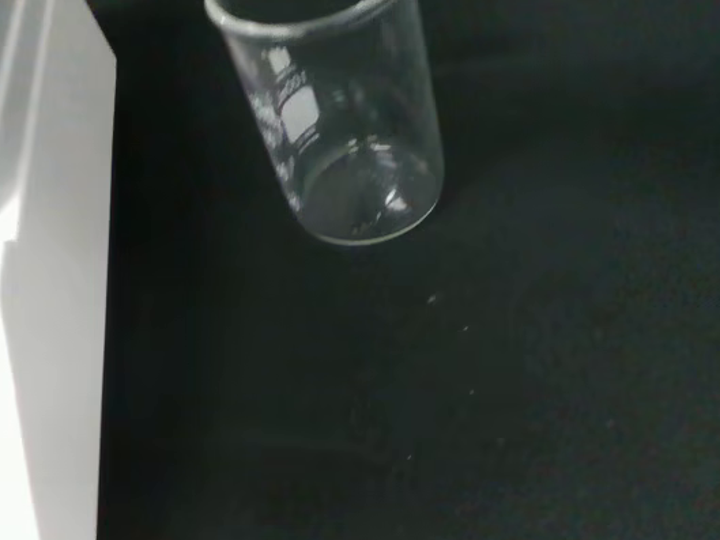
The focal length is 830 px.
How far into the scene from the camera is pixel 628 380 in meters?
0.20

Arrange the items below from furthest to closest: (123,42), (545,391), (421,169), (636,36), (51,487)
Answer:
1. (123,42)
2. (636,36)
3. (421,169)
4. (545,391)
5. (51,487)

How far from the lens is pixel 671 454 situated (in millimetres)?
186

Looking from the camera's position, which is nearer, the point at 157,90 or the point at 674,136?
the point at 674,136

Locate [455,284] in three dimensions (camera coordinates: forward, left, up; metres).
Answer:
(0.230, -0.026, -0.004)

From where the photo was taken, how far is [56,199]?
22.7cm

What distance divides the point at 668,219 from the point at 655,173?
1.9 cm

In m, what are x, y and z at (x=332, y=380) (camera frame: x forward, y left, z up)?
(0.217, 0.007, -0.029)

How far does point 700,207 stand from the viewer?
0.23 meters

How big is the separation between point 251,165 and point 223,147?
0.02m

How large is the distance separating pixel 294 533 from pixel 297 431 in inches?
1.05

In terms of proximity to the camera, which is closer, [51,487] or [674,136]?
[51,487]

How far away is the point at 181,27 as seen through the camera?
1.150 feet

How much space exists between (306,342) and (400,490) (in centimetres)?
5.2

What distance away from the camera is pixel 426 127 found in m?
0.23

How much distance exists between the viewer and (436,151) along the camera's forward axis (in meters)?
0.24

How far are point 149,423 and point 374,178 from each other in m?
0.09

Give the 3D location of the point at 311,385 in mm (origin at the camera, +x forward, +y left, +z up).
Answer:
(217, 13, -30)

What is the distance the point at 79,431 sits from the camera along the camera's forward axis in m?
0.20

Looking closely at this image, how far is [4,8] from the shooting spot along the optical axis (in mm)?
268

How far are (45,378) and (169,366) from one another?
0.152 ft

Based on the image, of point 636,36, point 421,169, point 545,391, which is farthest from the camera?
point 636,36

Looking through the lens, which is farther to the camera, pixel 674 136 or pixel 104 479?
pixel 674 136
